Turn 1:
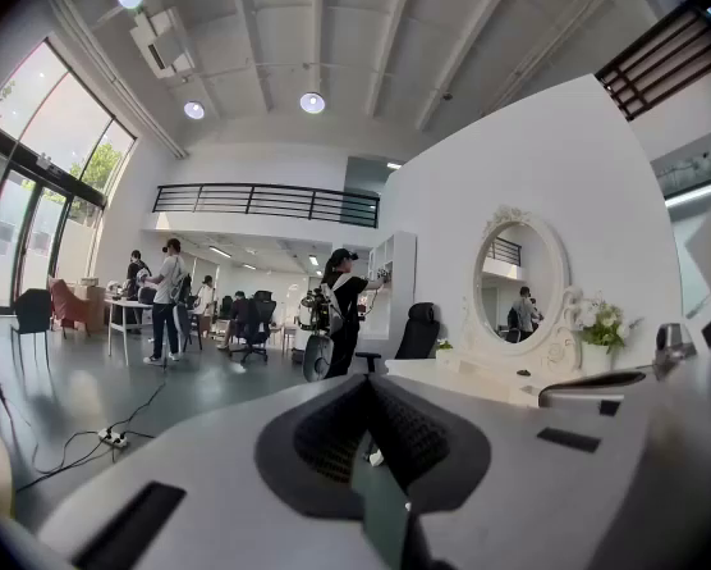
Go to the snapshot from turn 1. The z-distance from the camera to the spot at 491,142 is 0.87 m.
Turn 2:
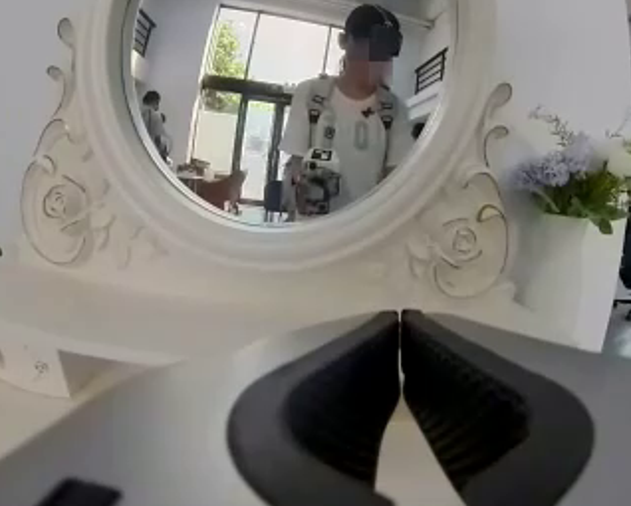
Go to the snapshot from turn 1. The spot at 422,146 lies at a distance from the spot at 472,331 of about 5.32 m.
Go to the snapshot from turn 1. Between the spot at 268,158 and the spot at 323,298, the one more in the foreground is the spot at 323,298.
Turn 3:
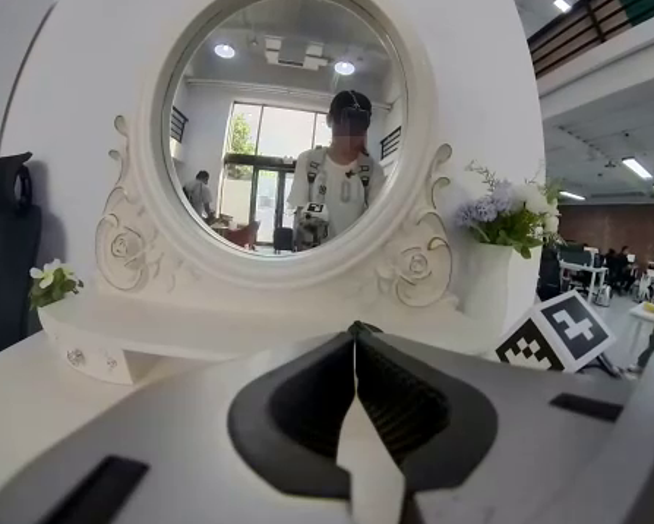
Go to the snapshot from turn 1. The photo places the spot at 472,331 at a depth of 0.95 m.
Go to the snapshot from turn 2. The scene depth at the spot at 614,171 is 0.23 m.
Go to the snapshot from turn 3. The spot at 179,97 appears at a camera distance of 0.31 m.
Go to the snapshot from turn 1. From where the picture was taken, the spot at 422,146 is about 4.33 m away.
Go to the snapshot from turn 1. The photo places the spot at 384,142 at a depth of 4.28 m.
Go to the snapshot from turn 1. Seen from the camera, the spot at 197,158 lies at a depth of 3.74 m.
